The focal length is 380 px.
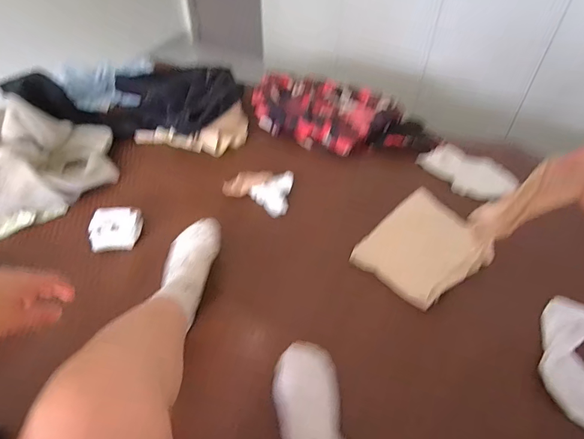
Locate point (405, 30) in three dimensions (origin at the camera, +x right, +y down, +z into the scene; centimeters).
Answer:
(47.7, -79.3, 160.0)

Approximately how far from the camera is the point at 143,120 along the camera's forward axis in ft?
3.33

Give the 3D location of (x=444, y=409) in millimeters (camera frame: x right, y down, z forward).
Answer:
(236, 293, 589)

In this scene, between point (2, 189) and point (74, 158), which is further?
point (74, 158)

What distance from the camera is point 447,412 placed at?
585mm

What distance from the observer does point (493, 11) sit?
1425 millimetres

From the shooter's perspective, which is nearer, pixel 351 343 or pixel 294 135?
pixel 351 343

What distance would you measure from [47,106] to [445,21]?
1421 millimetres

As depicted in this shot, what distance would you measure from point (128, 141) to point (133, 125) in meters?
0.04

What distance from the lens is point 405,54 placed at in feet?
5.39

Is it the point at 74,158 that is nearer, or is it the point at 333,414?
the point at 333,414

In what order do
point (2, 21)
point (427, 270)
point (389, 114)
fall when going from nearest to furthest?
point (427, 270), point (389, 114), point (2, 21)

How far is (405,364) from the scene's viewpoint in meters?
0.66

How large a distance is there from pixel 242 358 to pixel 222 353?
0.04m

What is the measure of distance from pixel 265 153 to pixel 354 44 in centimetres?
98.7

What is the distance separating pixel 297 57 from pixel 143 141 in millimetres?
1113

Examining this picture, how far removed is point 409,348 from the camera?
26.13 inches

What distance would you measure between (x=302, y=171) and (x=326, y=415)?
2.193ft

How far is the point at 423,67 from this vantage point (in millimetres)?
1631

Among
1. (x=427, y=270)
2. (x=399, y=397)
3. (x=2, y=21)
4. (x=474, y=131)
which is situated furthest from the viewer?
(x=474, y=131)

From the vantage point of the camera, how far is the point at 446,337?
0.64 meters

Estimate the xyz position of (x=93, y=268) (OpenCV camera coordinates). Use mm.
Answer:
(-388, 96, 747)

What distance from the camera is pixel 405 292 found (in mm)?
680
